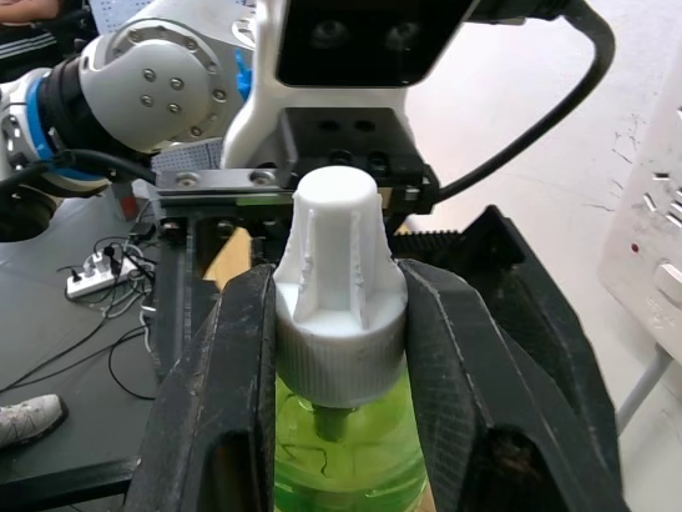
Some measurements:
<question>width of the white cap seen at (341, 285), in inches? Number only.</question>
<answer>0.9</answer>
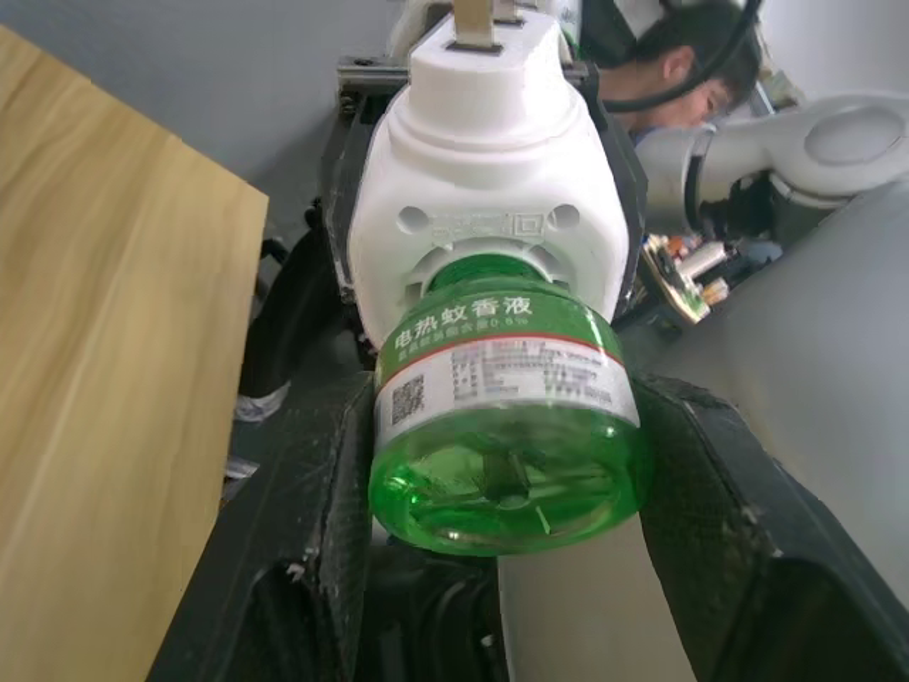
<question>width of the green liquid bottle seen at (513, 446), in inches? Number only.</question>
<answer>1.4</answer>
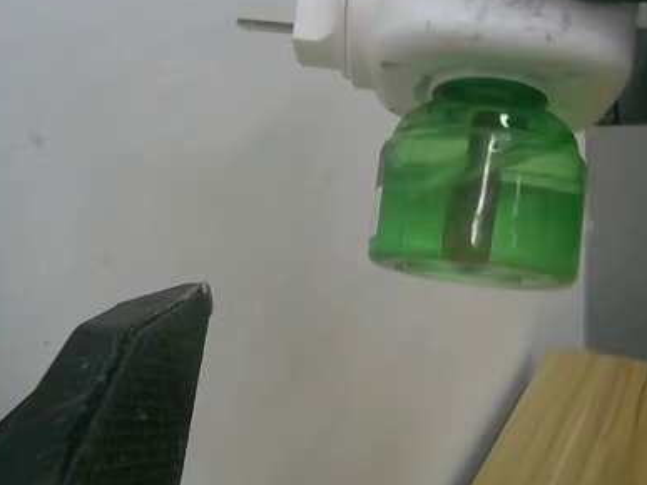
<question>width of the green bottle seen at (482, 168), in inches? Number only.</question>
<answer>1.5</answer>
